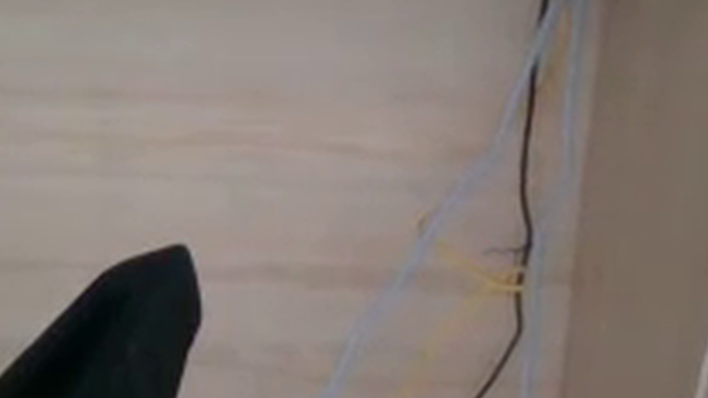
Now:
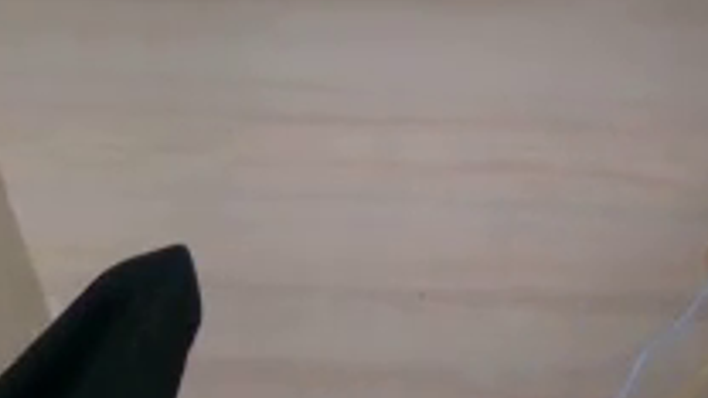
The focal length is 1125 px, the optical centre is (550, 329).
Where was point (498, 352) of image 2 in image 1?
[258, 327]
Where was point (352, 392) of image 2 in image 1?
hidden
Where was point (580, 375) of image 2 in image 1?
[346, 351]
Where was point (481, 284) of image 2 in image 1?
[225, 258]
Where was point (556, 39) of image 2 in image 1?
[244, 7]
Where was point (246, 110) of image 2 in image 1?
out of view
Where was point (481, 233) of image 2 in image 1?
[213, 206]
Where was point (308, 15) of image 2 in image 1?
out of view
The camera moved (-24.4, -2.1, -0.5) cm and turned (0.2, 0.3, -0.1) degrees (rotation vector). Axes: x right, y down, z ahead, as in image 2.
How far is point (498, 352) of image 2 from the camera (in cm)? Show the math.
Same point in image 1: (258, 327)
Lens distortion: small
Without the rotation = (258, 327) rotated by (-0.2, -0.3, 0.1) degrees = (252, 330)
Parallax in x = 252 - 498 = -246 px
Pixels from centre = 252 - 550 = -298 px
Depth = (focal length * move right - pixels from centre * move ahead) / parallax = (1125 * (-24.4) - (-298) * (-0.5)) / (-246) = (-27450 - 149) / (-246) = -27599 / (-246) = 112.2 cm
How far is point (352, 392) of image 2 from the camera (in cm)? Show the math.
Same point in image 1: hidden, so can't triangulate
Depth ≈ 115.6 cm
